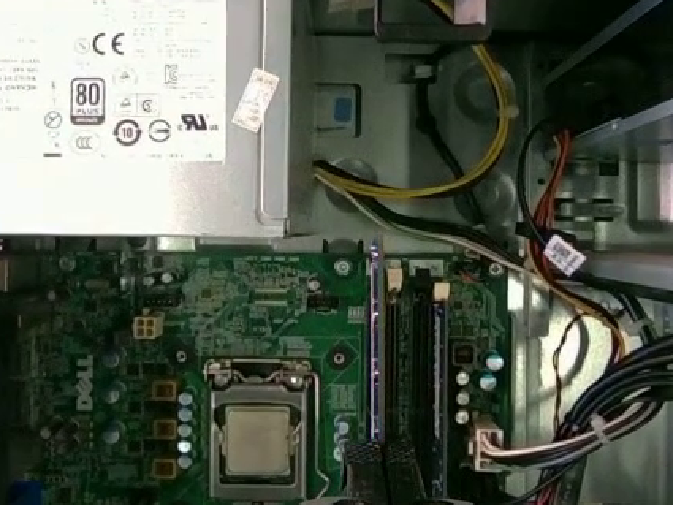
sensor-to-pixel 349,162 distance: 307 millimeters.
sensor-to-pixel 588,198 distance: 301 millimeters.
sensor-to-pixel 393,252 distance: 303 millimeters.
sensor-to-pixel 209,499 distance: 302 millimeters.
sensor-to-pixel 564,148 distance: 255 millimeters.
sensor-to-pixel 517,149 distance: 305 millimeters.
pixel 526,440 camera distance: 307 millimeters.
